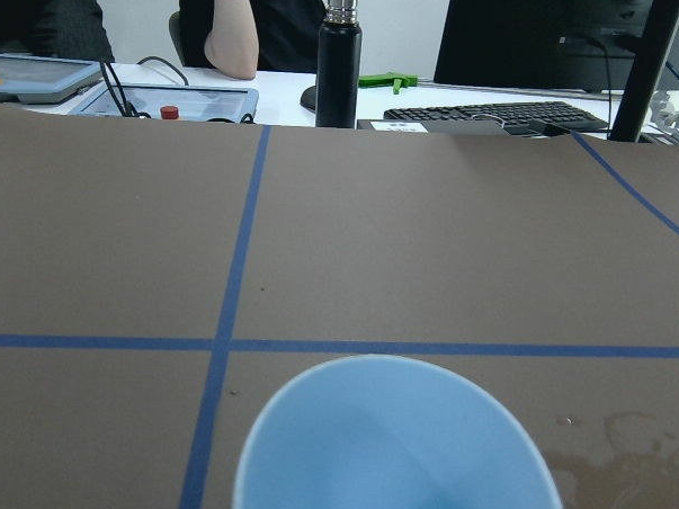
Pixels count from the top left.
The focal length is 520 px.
[request] How far off is pixel column 651, row 456 from whoever took this picture? Reply in plain English.
[reply] The camera is separated from pixel column 651, row 456 by 27.1 cm.
[request] which one closer to camera, pixel column 337, row 314 or pixel column 635, row 136? Reply in plain English.
[reply] Weighing pixel column 337, row 314 against pixel column 635, row 136 for camera distance, the nearer is pixel column 337, row 314.
[request] What's the z-distance of pixel column 151, row 73 from the camera? Reply in plain English.
[reply] The camera sees pixel column 151, row 73 at a depth of 112.4 cm.
[request] i need the depth for pixel column 181, row 304
Reply in plain English.
[reply] From the lens, pixel column 181, row 304 is about 34.6 cm away.
[request] Can you tell if pixel column 198, row 297 is more than 50 cm away from the camera?
[reply] no
[request] More than 70 cm between the camera and pixel column 341, row 278?
[reply] no
